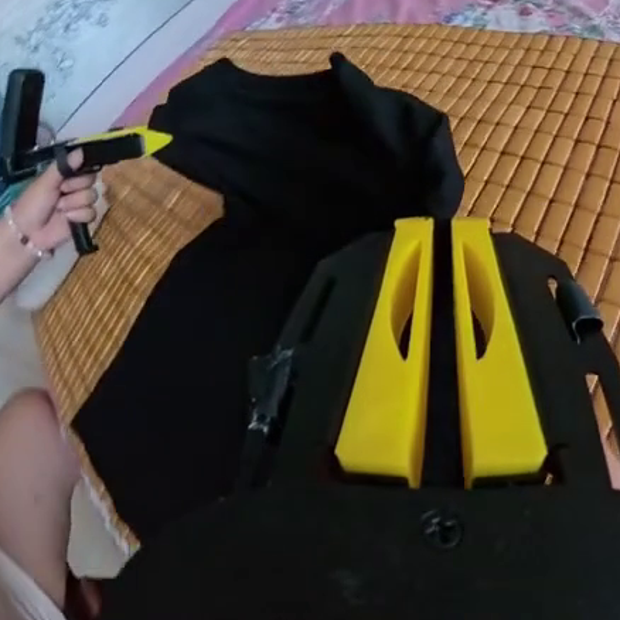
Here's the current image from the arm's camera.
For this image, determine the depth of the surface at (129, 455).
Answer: About 48.2 cm.
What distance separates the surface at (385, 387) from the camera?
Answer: Maybe 7.3 cm.
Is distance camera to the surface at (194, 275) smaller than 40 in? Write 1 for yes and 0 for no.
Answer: 1
